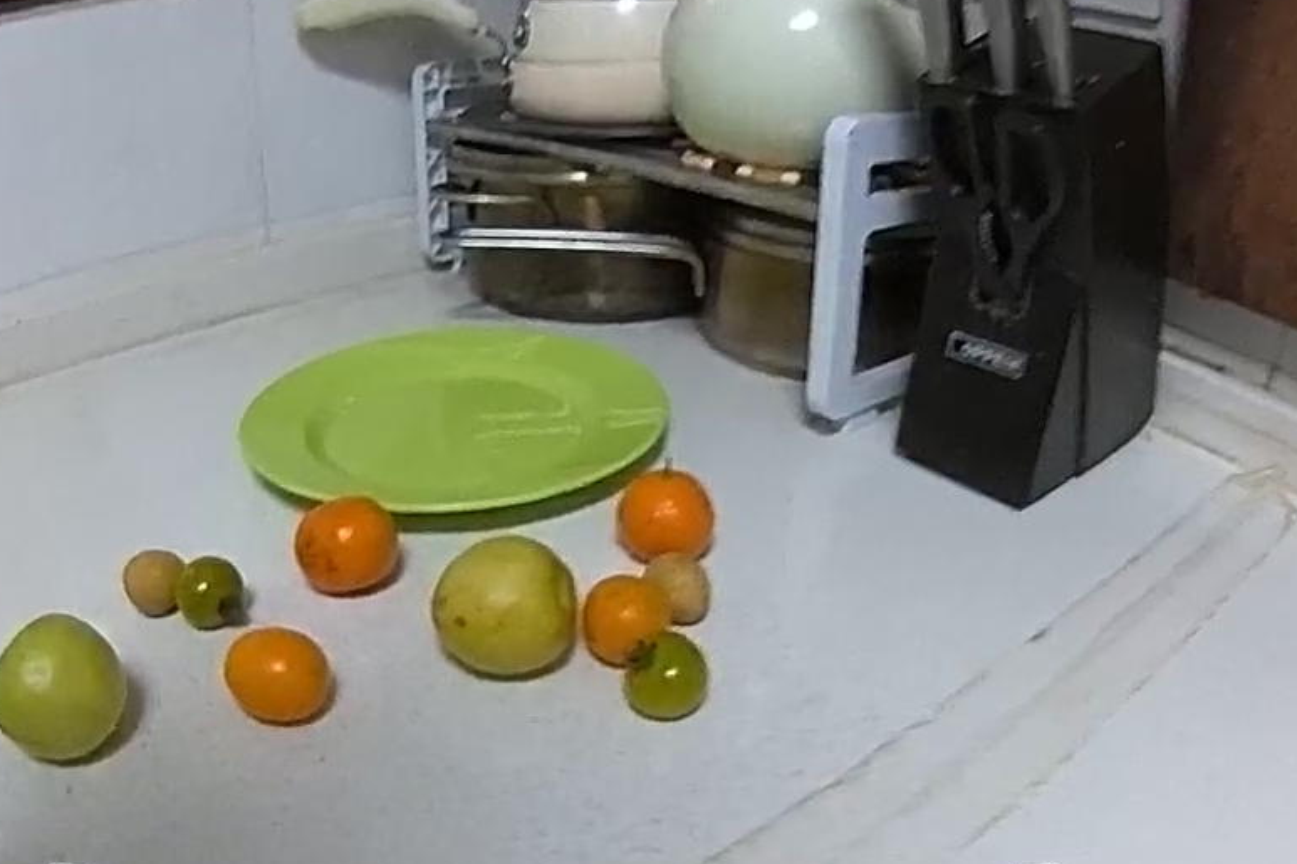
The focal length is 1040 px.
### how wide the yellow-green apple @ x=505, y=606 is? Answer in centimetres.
~5 centimetres.

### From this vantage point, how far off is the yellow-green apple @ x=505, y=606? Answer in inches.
~14 inches.

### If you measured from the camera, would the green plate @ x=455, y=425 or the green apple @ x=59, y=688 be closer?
The green apple.

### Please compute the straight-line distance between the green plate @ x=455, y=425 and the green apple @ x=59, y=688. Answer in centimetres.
~28 centimetres.

